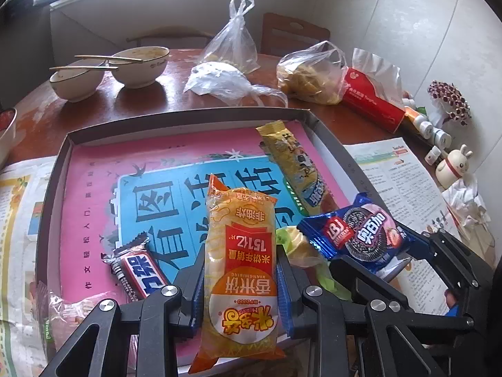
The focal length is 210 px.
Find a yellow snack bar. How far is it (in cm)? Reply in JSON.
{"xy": [297, 169], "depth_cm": 17.8}
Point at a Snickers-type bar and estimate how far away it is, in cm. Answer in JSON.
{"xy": [138, 270], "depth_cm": 12.0}
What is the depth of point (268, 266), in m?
0.095
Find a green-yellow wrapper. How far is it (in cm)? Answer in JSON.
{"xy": [294, 239], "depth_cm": 14.4}
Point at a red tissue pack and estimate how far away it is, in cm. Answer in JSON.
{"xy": [373, 100], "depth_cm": 37.6}
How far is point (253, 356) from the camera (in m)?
0.081
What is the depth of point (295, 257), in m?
0.140
